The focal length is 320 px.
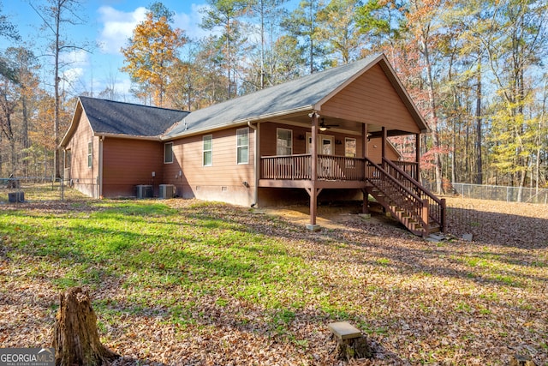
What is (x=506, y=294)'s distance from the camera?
5.84 m

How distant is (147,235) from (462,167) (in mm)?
37457

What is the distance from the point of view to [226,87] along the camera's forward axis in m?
31.4

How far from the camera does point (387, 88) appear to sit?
12.4 meters

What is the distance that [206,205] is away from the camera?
40.0ft

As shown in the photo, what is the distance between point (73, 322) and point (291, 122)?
10674 millimetres

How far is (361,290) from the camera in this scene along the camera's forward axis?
5.70 metres

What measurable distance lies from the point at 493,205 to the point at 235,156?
13793 millimetres

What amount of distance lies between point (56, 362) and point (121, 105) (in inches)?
712

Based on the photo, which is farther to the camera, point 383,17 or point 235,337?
point 383,17

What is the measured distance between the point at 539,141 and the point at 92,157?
88.6 ft

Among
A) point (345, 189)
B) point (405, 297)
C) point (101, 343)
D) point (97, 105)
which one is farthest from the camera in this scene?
point (97, 105)

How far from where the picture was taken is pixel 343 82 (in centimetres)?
1033

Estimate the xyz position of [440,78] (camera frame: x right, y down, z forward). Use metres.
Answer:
(13.78, -8.64, 26.66)

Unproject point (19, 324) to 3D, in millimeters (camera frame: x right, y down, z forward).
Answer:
(-3366, 1867, 4258)

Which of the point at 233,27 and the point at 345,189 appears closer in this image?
the point at 345,189

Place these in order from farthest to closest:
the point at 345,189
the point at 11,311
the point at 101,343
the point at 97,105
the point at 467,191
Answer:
the point at 467,191 > the point at 97,105 > the point at 345,189 > the point at 11,311 > the point at 101,343

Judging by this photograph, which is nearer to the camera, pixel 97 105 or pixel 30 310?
pixel 30 310

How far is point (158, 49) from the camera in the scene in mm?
29625

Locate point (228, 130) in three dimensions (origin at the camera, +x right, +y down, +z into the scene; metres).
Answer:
(-1.90, -2.17, 13.38)

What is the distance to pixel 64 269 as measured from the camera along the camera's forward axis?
231 inches

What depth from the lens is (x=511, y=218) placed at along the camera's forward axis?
13.1m

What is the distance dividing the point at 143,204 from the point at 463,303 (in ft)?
36.1
